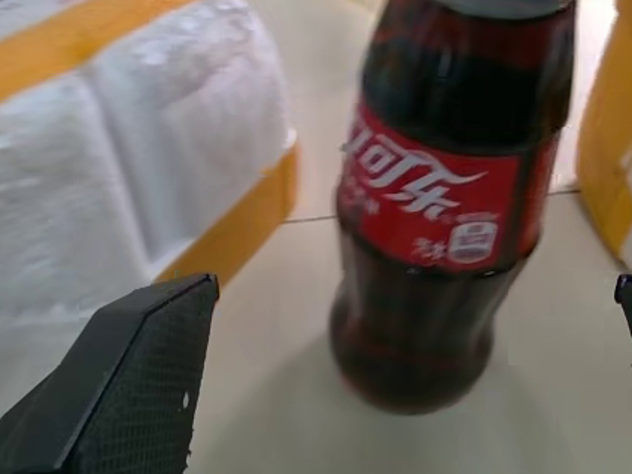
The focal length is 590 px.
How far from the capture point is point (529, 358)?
20.6cm

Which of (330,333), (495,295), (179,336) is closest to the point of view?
(179,336)

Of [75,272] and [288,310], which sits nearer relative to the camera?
[75,272]

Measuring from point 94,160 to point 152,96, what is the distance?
0.087 feet

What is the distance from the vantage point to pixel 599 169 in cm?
24.7

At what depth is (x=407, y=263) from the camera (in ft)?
0.49

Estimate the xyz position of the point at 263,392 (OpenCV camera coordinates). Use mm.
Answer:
(-17, 52, 197)

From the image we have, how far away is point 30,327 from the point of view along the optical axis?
6.35 inches

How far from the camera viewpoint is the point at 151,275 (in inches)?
7.40

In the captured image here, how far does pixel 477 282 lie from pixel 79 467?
0.11m

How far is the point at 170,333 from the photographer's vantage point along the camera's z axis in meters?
0.08

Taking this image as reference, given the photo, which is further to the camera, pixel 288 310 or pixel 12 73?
pixel 288 310

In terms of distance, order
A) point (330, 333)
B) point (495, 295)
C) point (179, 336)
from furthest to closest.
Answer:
point (330, 333) > point (495, 295) > point (179, 336)

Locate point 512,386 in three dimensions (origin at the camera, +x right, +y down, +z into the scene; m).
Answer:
(0.068, 0.052, 0.198)

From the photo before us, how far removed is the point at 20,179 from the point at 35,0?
0.202 feet

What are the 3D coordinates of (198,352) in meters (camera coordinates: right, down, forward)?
(-0.018, 0.018, 0.094)

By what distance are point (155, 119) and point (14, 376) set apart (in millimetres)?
80

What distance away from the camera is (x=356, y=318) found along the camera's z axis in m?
0.19

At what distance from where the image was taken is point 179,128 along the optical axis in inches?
7.40

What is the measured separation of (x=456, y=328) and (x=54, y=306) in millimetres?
113

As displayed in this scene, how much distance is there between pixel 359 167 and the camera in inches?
5.84

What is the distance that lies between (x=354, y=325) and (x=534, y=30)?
10.8cm
